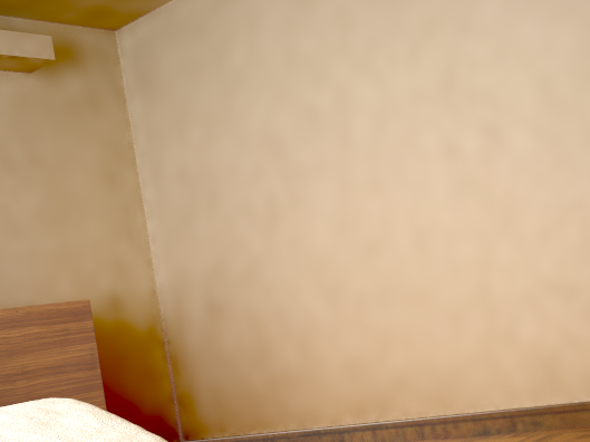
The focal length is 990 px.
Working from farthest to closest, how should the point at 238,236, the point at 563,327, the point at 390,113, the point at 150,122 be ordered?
1. the point at 150,122
2. the point at 238,236
3. the point at 390,113
4. the point at 563,327

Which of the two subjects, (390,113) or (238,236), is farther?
(238,236)

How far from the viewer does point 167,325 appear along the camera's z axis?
552 cm

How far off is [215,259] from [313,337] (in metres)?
0.77

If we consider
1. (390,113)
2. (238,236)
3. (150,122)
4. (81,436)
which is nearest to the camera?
(81,436)

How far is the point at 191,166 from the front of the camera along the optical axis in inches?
211

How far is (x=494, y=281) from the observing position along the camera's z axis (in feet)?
13.6

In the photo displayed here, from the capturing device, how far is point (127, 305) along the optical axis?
5392 mm

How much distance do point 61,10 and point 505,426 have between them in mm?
3123

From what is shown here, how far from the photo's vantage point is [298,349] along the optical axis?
4877 millimetres

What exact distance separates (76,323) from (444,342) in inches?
66.8

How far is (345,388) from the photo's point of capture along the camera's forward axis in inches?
185

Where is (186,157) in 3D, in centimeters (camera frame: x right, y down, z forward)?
(-59, -34, 537)

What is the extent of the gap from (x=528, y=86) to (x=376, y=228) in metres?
0.98

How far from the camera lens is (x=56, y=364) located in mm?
4478

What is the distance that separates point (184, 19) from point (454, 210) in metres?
1.99

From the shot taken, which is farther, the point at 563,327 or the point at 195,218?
the point at 195,218

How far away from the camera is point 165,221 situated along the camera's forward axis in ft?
18.1

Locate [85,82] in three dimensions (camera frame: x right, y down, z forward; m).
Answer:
(-1.17, -0.78, 5.50)

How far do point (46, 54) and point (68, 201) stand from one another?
782 mm

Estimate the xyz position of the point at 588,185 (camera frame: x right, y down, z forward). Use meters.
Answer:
(1.15, -0.14, 3.84)

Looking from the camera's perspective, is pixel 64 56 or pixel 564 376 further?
pixel 64 56

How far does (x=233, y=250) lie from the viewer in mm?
5156
